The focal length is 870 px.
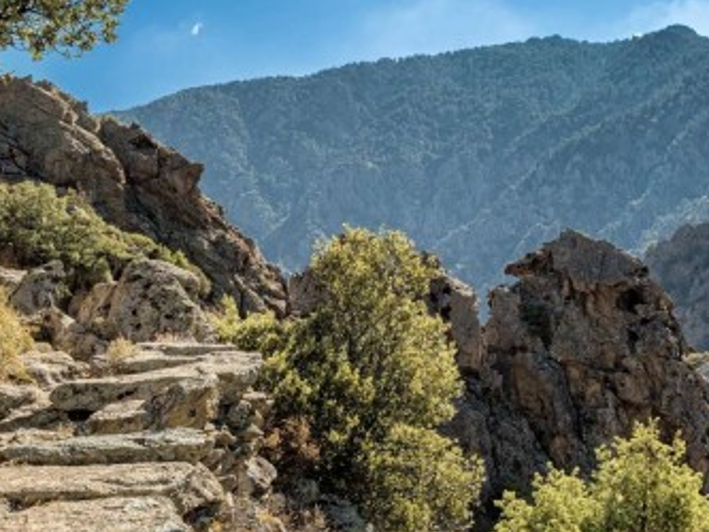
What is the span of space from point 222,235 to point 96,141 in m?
8.98

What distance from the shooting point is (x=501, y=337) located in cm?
4774

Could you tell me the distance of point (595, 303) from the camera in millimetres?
48665

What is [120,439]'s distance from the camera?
1322 cm

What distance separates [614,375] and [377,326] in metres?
28.5

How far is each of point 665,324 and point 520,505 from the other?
3405 cm

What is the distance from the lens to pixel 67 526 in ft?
32.7

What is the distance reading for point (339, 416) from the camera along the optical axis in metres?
19.9

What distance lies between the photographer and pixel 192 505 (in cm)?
1149

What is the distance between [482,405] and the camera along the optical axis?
1709 inches

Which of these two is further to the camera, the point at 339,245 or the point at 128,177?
the point at 128,177

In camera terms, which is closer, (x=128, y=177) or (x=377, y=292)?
(x=377, y=292)

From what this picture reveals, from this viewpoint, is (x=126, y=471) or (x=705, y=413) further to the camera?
(x=705, y=413)

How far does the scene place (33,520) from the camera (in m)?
10.2

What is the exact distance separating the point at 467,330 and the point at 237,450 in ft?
97.2

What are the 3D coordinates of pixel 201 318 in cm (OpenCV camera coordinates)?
(-433, 153, 2539)

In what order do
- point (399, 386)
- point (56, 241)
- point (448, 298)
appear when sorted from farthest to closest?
1. point (448, 298)
2. point (56, 241)
3. point (399, 386)

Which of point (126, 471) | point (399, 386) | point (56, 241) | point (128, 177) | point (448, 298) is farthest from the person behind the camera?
point (128, 177)

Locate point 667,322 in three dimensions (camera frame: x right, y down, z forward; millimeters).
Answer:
(18100, 3269, 48865)

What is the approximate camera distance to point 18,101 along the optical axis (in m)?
51.9

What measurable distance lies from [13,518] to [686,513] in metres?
13.7

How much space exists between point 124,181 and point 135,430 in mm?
39221

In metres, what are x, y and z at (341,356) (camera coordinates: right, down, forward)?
(-0.27, 2.21, 21.10)
